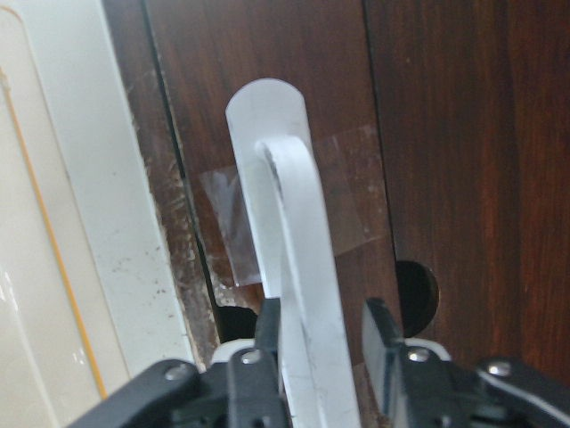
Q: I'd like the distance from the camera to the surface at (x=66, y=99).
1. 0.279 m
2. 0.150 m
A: 2.
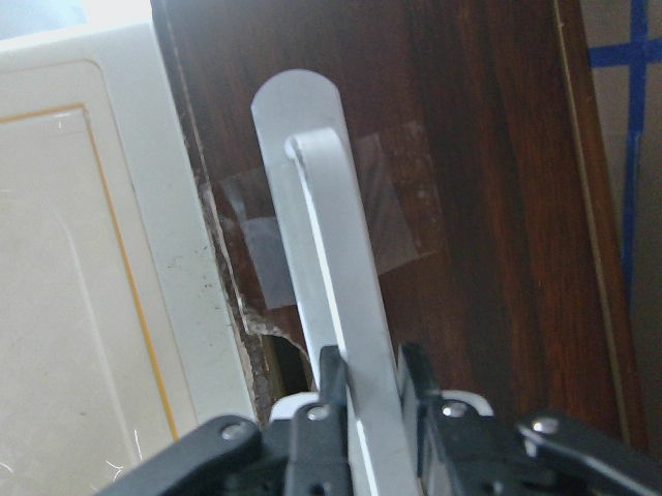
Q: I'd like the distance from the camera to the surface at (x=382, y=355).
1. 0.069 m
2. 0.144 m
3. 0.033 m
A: 2.
